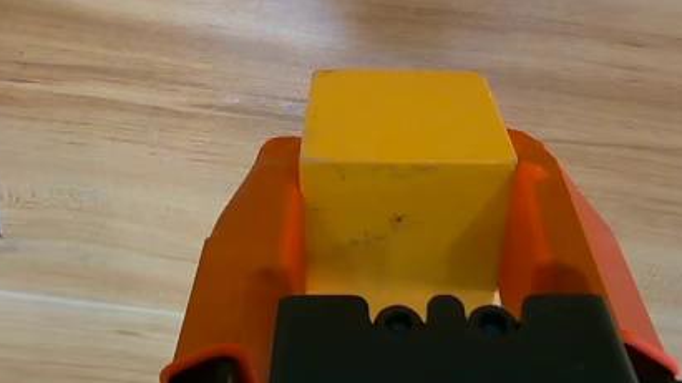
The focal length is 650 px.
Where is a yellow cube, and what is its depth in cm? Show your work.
Position in the image: (407, 150)
Edge pixels: (302, 192), (508, 192)
Size in pixels = 508 − 302 = 206 px
Real size ≈ 3.9 cm
Depth = focal length × real size / size in pixels = 650 × 3.9 / 206 = 12.3 cm
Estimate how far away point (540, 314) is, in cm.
8.0
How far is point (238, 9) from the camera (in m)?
0.202
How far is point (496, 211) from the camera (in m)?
0.127
